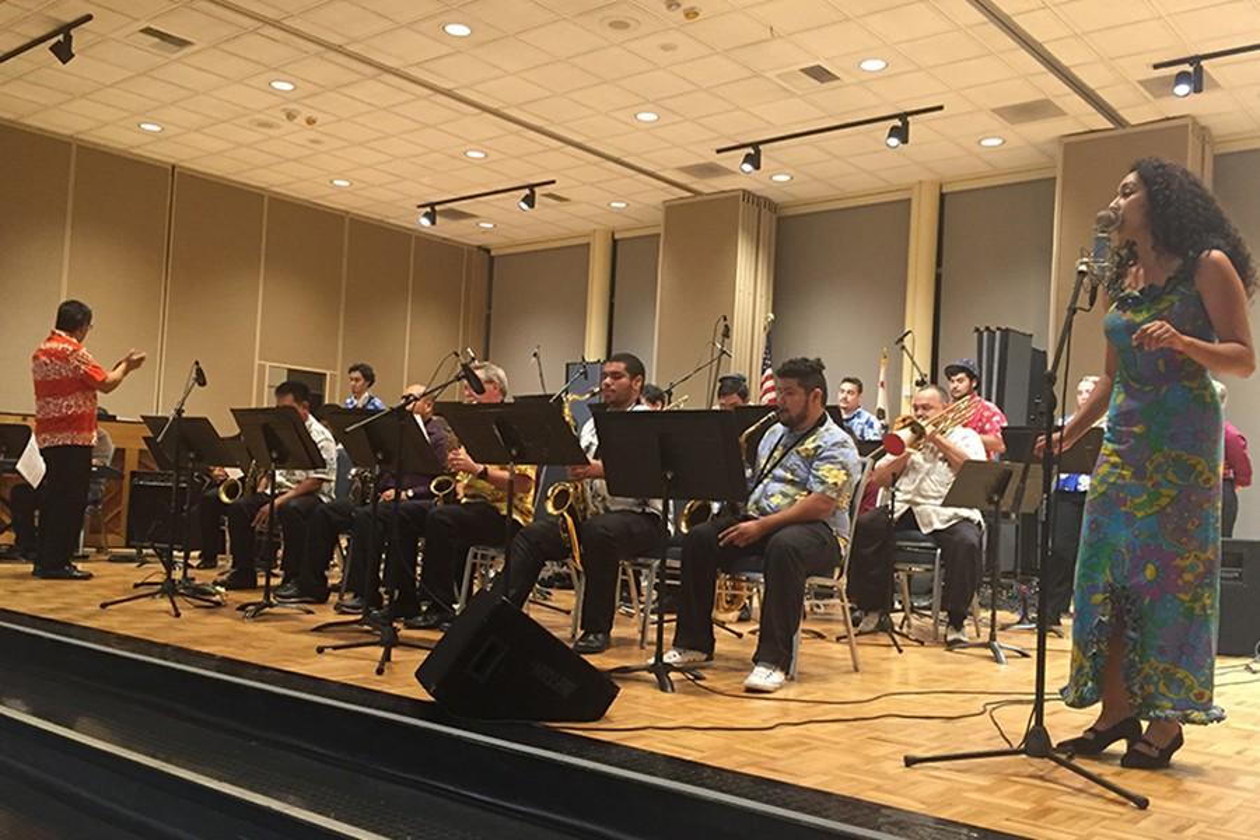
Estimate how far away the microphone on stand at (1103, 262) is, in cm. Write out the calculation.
Endpoints: (1110, 209), (1104, 305)
True size ≈ 25.2 cm
Apparent size = sqrt((1110 - 1104)^2 + (305 - 209)^2) = 96 px
Focal length ≈ 1160 px
Distance from the camera = focal length * true size / apparent size = 1160 * 25.2 / 96 = 304.5 cm
